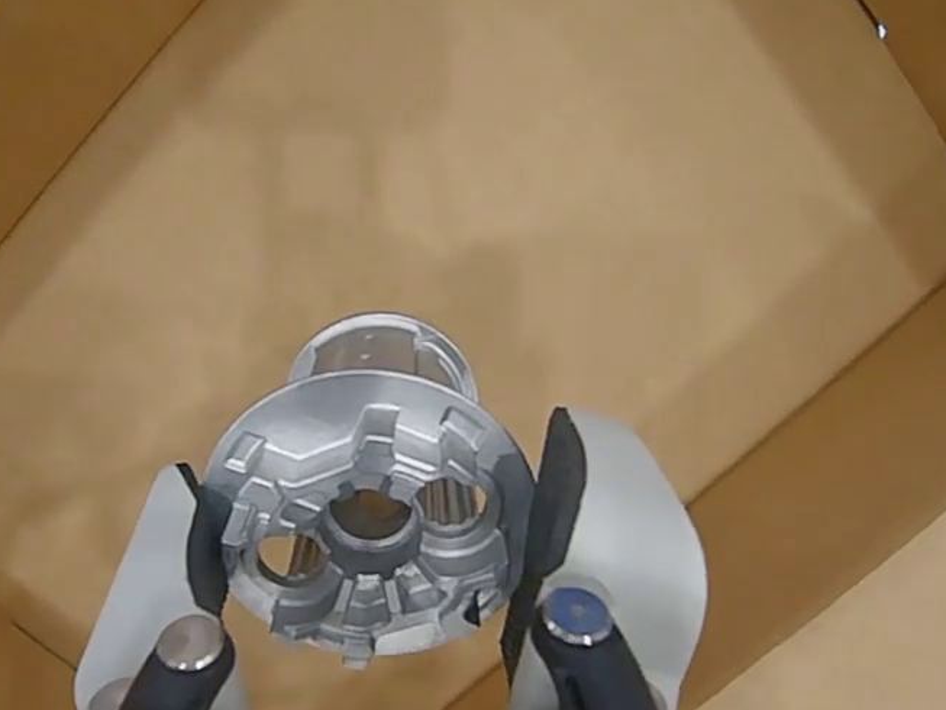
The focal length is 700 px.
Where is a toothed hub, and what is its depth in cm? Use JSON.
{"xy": [375, 528], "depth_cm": 11.6}
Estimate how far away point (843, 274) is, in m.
0.20
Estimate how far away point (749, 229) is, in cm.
19.9
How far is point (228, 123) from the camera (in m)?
0.19
